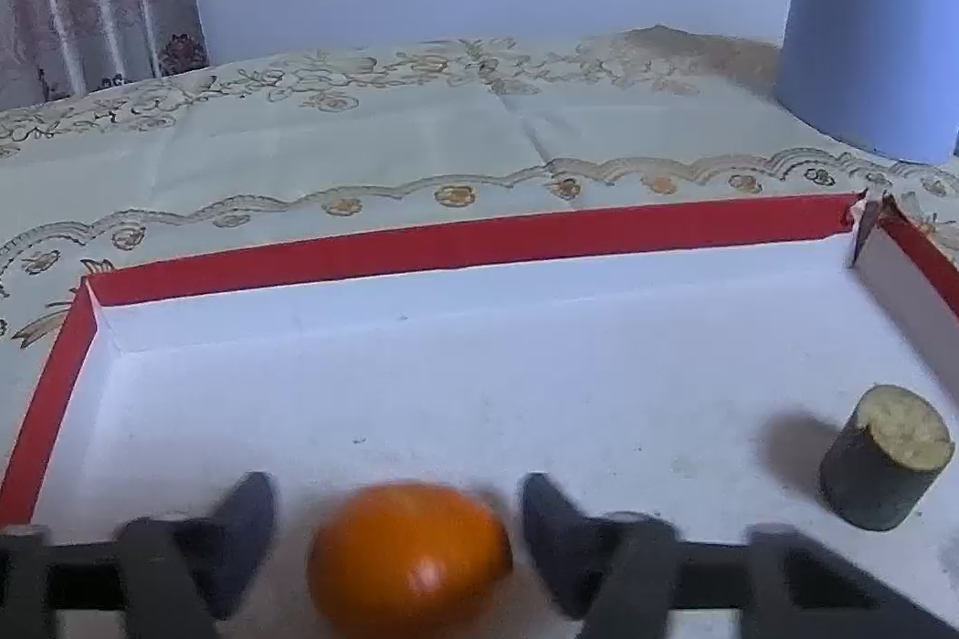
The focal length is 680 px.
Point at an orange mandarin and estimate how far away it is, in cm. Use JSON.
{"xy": [409, 565], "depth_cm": 12.5}
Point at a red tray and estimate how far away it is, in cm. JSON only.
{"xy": [467, 236], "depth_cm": 23.1}
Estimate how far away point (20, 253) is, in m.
0.306
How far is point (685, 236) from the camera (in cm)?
23.8
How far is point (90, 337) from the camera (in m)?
0.216
